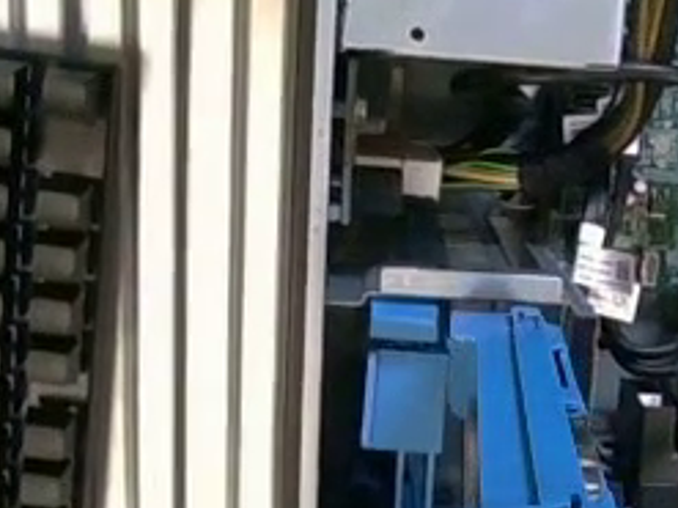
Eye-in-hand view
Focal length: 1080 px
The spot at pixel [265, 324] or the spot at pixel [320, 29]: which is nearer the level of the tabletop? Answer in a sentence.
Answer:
Of the spot at pixel [265, 324] and the spot at pixel [320, 29], the spot at pixel [265, 324] is lower.
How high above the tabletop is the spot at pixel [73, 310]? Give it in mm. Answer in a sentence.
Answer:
Measured up from the tabletop, the spot at pixel [73, 310] is at 32mm.
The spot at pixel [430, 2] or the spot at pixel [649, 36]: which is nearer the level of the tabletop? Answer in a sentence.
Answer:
Of the spot at pixel [430, 2] and the spot at pixel [649, 36], the spot at pixel [649, 36] is lower.
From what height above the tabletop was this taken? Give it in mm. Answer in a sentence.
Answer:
The lens's height over the tabletop is 408mm.
